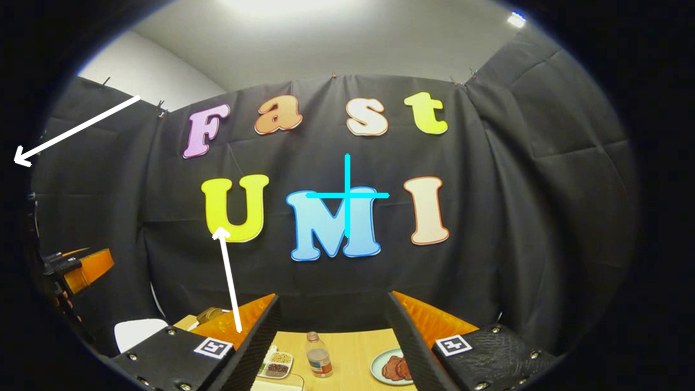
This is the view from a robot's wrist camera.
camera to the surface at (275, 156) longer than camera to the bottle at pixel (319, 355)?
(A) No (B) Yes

B

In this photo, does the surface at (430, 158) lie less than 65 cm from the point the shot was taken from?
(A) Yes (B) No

B

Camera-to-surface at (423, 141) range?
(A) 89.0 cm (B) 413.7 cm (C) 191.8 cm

A

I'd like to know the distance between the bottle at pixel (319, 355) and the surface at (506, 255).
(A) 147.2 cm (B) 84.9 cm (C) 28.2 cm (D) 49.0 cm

B

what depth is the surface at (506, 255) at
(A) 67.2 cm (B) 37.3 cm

A

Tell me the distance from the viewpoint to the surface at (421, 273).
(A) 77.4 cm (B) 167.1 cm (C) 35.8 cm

A

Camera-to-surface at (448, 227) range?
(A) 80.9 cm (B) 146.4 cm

A

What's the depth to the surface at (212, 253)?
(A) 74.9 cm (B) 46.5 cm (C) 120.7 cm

A

